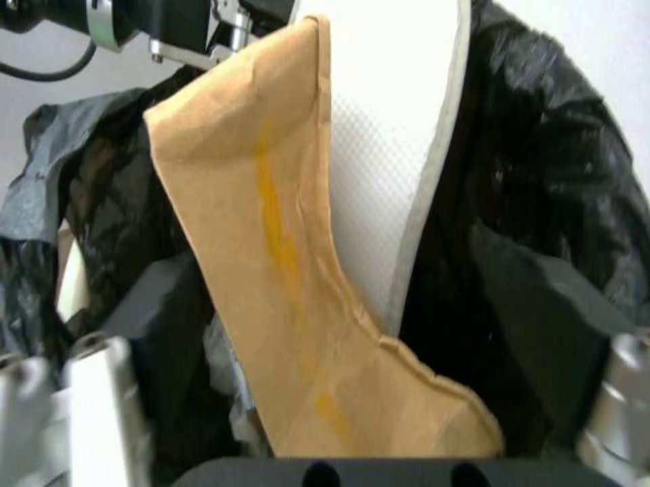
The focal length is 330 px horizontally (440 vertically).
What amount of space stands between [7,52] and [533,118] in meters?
0.632

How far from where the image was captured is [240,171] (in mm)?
117

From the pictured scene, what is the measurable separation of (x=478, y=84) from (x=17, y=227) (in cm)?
21.2

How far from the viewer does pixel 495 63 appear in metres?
0.166

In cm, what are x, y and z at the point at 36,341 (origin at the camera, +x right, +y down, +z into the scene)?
(-10.9, 2.6, 12.3)

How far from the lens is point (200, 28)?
0.637 feet

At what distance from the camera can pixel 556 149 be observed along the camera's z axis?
0.148 metres

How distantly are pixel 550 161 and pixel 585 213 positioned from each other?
2.7 centimetres

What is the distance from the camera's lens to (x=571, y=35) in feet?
1.178

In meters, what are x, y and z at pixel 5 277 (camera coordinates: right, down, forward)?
(-0.121, 0.008, 0.123)

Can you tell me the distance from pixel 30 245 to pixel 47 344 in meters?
0.029

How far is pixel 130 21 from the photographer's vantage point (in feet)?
0.630

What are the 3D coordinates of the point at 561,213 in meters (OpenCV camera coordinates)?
(0.102, -0.012, 0.143)

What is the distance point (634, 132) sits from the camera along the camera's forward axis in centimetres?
32.0

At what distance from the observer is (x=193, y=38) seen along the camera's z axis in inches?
7.70

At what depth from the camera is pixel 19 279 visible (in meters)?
0.122

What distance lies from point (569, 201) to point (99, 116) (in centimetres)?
21.2

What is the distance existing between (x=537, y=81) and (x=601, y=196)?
0.050m
